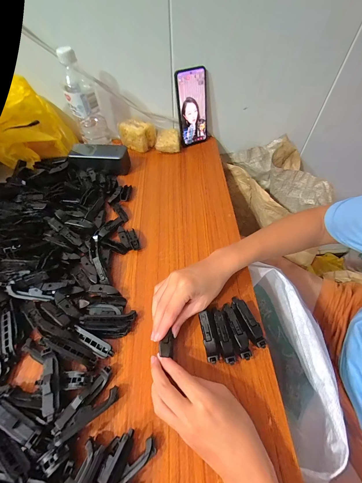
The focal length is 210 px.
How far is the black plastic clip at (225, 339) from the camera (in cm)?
28.6
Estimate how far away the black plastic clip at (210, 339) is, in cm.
28.9
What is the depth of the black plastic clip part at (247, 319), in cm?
30.1
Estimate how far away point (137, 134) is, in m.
0.54
